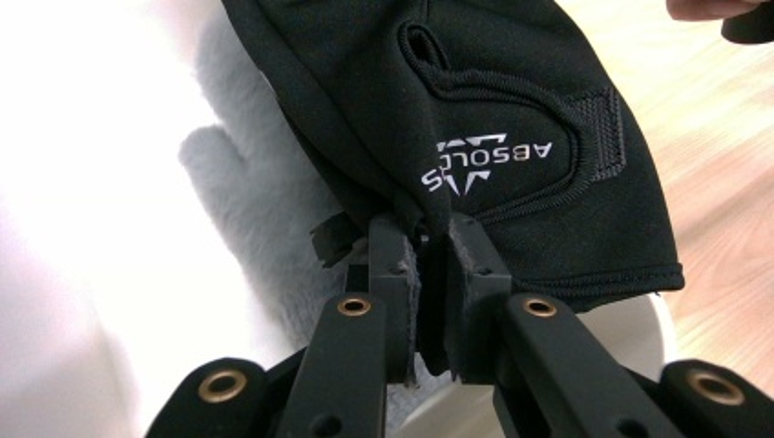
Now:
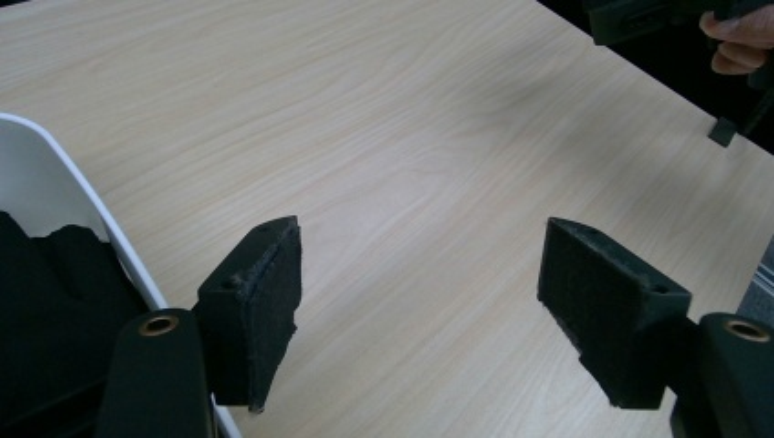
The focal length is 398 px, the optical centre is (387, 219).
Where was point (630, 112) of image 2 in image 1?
out of view
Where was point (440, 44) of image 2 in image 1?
out of view
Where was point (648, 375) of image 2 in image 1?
on the gripper
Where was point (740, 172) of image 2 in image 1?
out of view
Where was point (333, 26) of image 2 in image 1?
out of view
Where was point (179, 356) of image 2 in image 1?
on the gripper
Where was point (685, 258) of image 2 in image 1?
out of view
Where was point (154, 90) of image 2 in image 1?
out of view
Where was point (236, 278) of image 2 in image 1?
on the gripper
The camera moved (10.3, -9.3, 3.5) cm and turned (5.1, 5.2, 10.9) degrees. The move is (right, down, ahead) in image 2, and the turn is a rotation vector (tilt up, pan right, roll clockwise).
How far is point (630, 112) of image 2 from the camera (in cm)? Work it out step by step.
Match in image 1: out of view, so can't triangulate
Depth by eye ≈ 41.3 cm
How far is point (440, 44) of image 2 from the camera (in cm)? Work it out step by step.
Match in image 1: out of view, so can't triangulate
Depth by eye ≈ 42.1 cm
